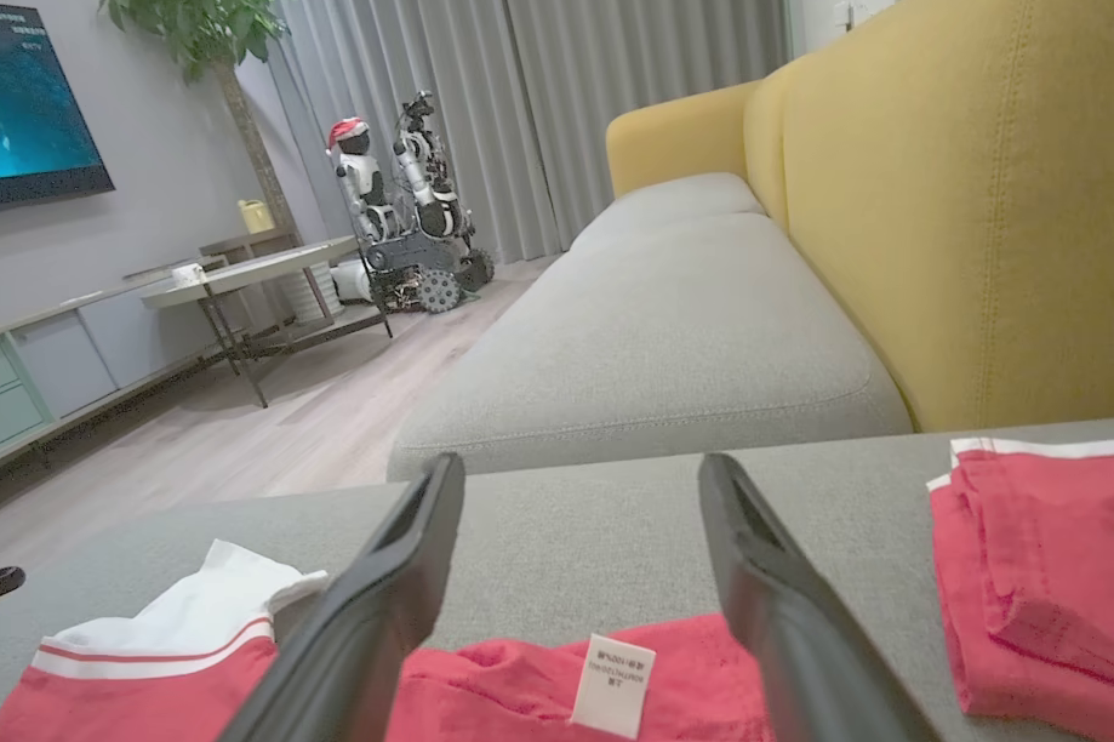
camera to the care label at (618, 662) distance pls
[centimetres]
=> 22.9cm.
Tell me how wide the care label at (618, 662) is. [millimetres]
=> 26mm.
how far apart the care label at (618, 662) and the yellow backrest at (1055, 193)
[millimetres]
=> 441mm.
